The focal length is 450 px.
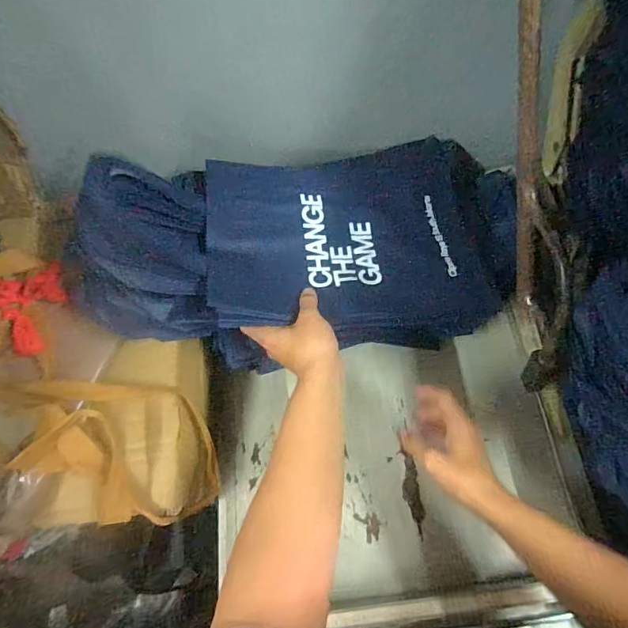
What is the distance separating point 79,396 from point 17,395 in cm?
5.9

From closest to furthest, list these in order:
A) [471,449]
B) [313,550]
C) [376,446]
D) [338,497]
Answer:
[313,550] < [338,497] < [471,449] < [376,446]

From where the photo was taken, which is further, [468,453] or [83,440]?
[83,440]

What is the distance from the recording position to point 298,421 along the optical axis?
0.419m

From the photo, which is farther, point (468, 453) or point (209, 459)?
point (209, 459)

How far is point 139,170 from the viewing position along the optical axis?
53.0cm

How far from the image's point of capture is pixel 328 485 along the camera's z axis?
1.294 ft

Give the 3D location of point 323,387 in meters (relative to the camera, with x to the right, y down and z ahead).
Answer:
(0.010, 0.072, 0.437)

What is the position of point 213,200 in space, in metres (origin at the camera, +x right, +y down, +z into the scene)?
(-0.125, -0.144, 0.574)

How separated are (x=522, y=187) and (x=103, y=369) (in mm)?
521

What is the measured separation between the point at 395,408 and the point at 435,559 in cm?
19.7

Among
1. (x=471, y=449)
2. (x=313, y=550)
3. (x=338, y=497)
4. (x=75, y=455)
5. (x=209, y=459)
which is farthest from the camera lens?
(x=209, y=459)

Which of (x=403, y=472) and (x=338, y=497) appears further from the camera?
(x=403, y=472)

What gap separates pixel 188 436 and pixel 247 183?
329mm

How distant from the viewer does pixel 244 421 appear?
64.7cm

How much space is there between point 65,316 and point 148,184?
19.3 centimetres

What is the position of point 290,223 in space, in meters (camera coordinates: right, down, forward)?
(-0.029, -0.120, 0.591)

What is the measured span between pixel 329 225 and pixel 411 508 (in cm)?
39.3

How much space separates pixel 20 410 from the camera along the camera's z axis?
1.675 feet

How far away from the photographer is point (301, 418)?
420mm

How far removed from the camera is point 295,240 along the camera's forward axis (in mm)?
582

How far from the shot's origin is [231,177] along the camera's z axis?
597mm

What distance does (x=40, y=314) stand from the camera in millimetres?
559
